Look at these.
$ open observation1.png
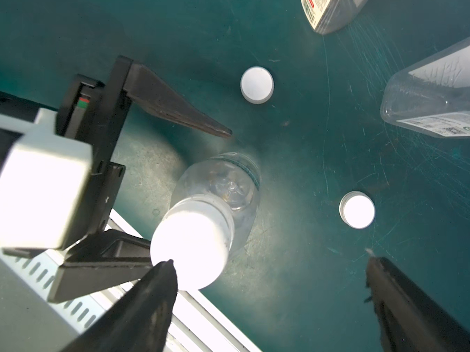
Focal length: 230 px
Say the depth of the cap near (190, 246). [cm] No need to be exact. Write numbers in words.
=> Eleven centimetres
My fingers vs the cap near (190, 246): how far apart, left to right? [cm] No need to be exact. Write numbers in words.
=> Left by four centimetres
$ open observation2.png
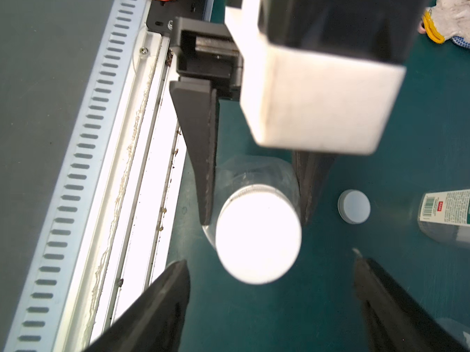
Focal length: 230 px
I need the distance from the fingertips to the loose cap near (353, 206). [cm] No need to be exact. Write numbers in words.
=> Twenty-four centimetres
